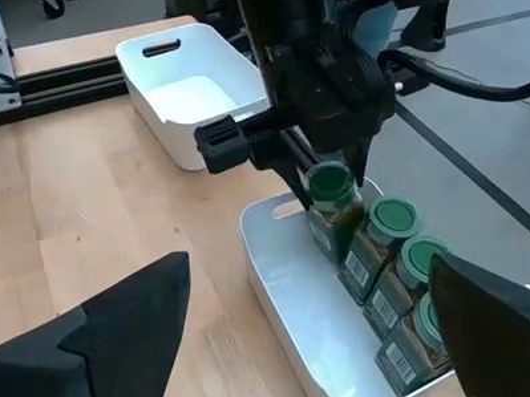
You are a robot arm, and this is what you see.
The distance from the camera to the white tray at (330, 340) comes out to 38.8 centimeters.
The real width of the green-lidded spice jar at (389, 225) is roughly 3.8 centimeters.
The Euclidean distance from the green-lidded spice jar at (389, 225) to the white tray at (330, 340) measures 12.4 centimeters.
